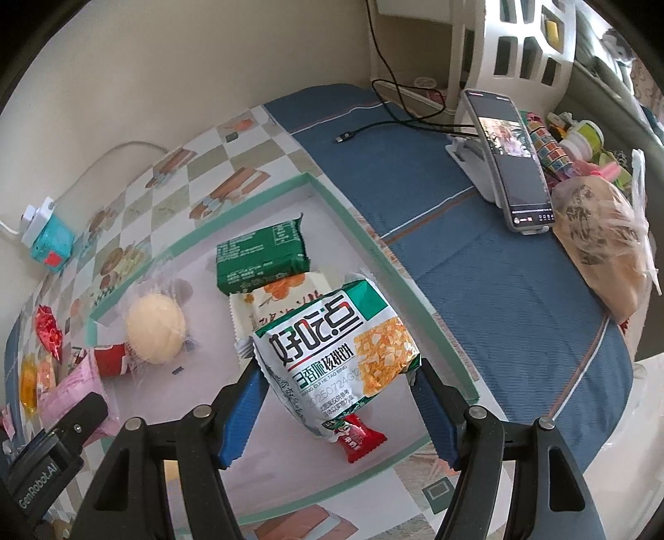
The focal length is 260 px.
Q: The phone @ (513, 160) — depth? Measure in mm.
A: Approx. 184 millimeters
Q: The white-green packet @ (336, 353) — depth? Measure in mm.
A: Approx. 102 millimeters
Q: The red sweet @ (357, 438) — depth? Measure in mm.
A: Approx. 136 millimeters
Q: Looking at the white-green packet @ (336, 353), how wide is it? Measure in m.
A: Approx. 0.062 meters
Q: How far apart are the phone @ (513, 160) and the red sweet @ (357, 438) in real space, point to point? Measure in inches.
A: Approx. 10.9 inches
